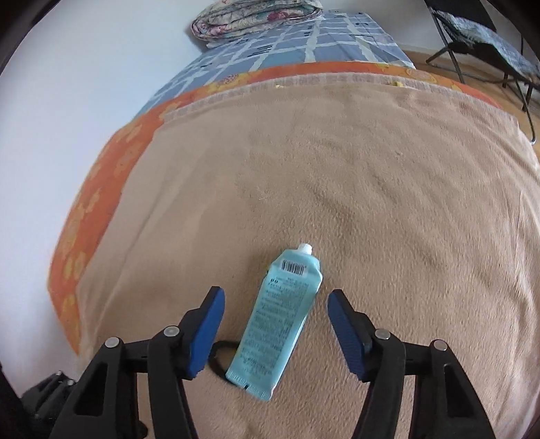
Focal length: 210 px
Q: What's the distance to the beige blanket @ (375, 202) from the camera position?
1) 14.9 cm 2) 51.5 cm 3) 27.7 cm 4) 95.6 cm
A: 1
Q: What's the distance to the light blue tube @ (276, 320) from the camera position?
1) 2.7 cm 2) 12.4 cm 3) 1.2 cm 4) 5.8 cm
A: 2
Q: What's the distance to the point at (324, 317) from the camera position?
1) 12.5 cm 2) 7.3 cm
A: 1
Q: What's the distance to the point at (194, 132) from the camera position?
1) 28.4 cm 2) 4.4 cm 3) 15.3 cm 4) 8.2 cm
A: 1
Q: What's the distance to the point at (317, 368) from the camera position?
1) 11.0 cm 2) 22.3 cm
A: 1
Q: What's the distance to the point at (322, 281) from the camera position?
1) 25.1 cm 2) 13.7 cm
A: 2
